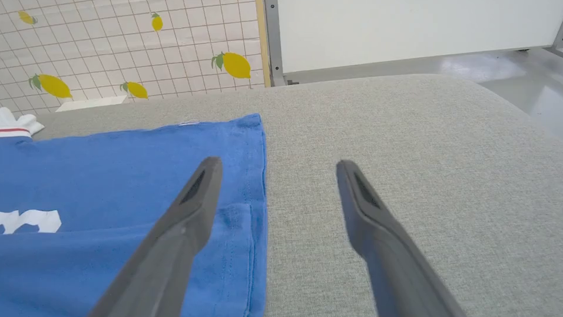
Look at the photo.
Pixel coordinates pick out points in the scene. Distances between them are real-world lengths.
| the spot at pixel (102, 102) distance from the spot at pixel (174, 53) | 288 mm |
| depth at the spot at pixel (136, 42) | 816 mm |
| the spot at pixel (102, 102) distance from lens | 893 mm |
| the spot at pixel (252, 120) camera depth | 335 mm |
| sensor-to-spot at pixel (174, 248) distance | 71 mm |
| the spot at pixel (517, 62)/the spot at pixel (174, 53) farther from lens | The spot at pixel (517, 62) |
